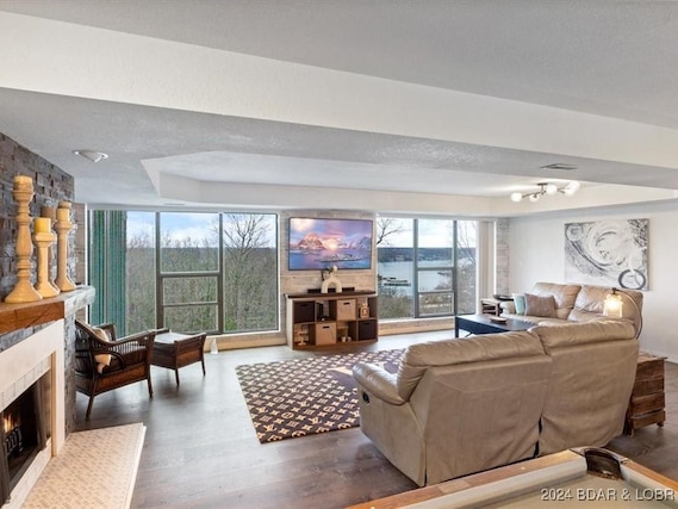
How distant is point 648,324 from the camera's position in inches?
222

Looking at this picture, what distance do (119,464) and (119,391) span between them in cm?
169

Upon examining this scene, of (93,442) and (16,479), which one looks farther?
(93,442)

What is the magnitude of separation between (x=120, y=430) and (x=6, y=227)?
203cm

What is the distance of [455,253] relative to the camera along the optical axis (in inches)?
313

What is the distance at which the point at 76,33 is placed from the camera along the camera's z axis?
141 cm

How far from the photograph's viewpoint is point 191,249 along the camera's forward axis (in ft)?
19.6

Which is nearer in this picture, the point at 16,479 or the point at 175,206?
the point at 16,479

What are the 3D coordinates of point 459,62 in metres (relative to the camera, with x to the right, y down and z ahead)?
(0.57, -0.90, 1.77)

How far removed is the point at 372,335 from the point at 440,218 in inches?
111

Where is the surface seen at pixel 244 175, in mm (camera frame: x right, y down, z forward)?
(-1223, -1020, 4815)

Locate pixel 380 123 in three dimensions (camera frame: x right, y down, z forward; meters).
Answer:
(0.22, -0.69, 1.96)

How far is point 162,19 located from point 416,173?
3.70 metres

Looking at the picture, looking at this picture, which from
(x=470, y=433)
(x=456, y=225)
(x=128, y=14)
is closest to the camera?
(x=128, y=14)

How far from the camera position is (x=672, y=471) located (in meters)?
2.65

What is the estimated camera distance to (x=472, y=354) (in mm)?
2400

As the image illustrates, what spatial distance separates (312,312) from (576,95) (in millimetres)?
4783

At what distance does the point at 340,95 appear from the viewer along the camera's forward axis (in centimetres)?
188

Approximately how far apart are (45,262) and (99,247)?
392 cm

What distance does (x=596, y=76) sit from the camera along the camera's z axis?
1941 millimetres

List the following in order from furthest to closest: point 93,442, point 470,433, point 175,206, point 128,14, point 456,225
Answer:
point 456,225 > point 175,206 > point 93,442 > point 470,433 > point 128,14

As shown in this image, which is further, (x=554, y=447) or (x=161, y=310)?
(x=161, y=310)

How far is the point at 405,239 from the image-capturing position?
296 inches
